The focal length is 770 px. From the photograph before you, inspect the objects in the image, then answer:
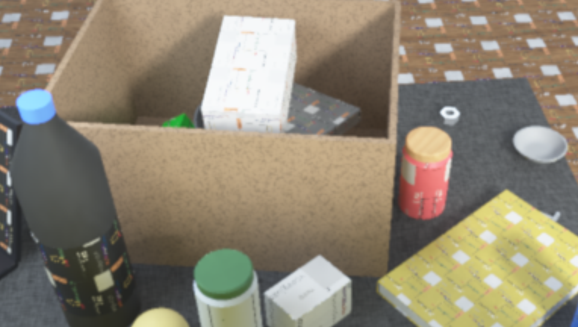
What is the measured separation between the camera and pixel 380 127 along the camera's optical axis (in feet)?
3.880

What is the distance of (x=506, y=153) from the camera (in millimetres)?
1136

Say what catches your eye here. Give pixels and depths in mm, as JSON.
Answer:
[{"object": "jar", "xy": [229, 312], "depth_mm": 788}]

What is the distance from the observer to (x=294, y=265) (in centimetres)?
97.3

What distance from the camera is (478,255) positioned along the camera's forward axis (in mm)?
960

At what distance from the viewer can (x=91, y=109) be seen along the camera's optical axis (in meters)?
1.037

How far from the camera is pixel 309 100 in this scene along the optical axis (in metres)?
1.061

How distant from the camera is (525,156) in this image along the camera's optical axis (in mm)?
1102

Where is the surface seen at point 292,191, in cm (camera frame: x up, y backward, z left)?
(-3.2, -88.8, -0.5)

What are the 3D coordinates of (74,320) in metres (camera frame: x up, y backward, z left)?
(-0.179, -0.905, 0.243)

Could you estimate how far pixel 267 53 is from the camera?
0.989 metres
